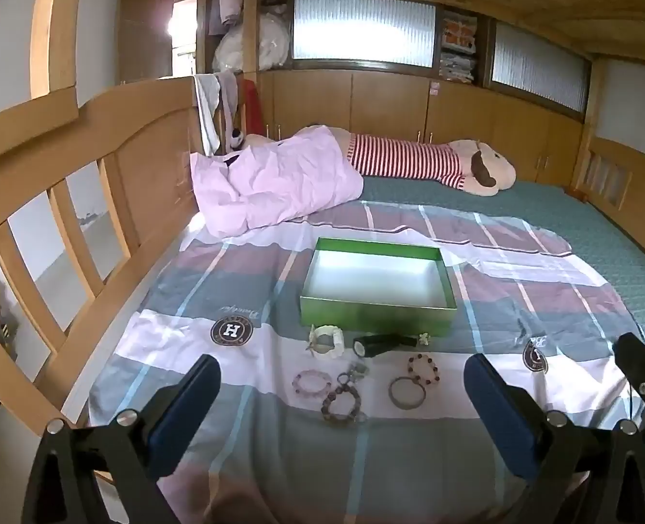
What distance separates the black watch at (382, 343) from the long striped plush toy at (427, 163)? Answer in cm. I get 97.2 cm.
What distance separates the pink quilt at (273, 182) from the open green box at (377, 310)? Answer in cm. I get 53.3 cm.
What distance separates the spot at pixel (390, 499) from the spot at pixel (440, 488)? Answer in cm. I get 6.9 cm.
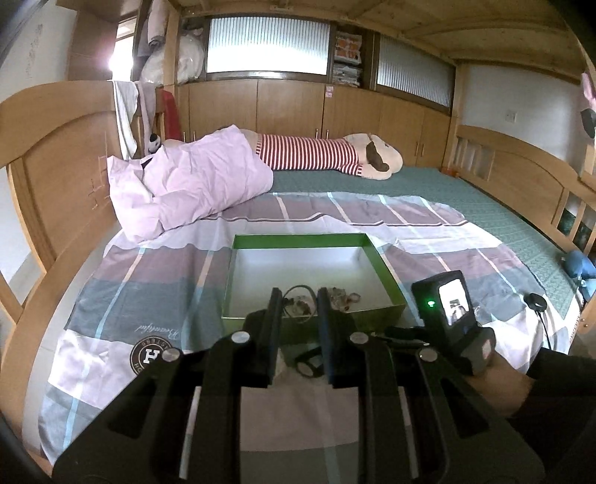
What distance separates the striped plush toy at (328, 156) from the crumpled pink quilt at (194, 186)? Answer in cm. I get 70.6 cm.
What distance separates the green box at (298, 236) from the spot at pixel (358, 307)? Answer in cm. I get 18.2 cm.
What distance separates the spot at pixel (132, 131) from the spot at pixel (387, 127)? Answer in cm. I get 141.0 cm.
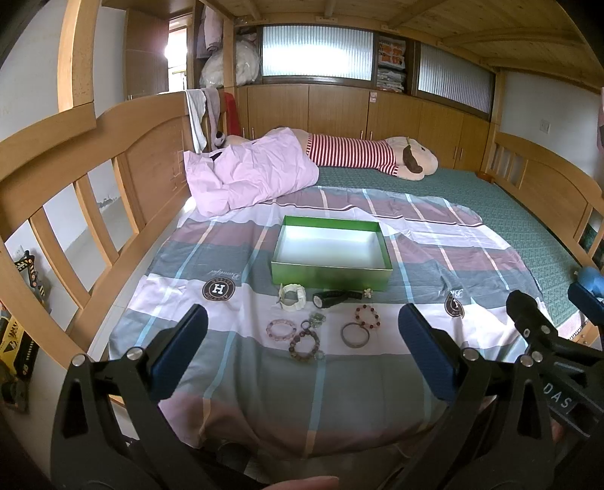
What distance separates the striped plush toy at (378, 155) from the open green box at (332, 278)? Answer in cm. I get 96.1 cm.
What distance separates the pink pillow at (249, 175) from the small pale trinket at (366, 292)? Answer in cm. I get 59.7 cm.
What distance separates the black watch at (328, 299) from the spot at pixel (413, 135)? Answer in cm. I get 138.2 cm.
